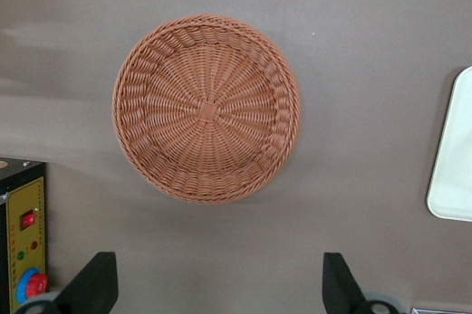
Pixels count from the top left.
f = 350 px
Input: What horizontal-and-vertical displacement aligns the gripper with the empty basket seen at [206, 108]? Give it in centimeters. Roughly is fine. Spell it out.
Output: Left six centimetres, then up four centimetres.
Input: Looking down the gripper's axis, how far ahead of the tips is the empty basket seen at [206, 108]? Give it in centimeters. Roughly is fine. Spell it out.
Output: Forty-three centimetres.
